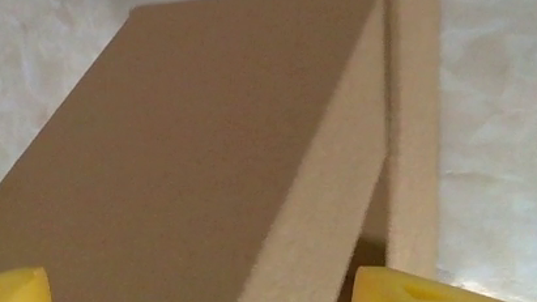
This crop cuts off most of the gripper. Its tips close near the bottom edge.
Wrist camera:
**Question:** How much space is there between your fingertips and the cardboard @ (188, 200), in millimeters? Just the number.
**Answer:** 75

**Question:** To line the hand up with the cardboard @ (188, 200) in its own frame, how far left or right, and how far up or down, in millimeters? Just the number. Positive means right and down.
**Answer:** [-4, 31]

